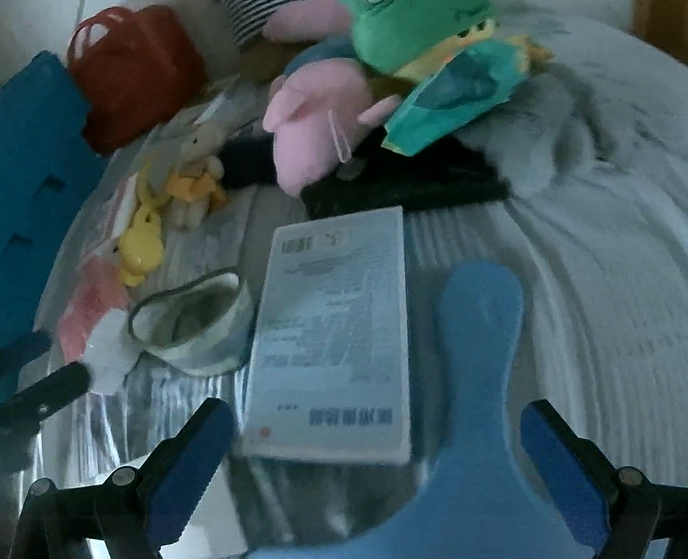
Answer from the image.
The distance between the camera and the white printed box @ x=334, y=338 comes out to 197mm.
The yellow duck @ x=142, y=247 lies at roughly 294mm from the camera.
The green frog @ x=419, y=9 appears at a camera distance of 169mm.
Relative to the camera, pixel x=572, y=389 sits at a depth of 151mm.
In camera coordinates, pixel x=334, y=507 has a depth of 160mm.
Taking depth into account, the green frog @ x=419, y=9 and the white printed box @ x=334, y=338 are 213mm apart.
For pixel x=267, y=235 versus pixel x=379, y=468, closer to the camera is pixel x=379, y=468.
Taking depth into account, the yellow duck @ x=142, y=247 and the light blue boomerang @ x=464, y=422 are 308mm apart.
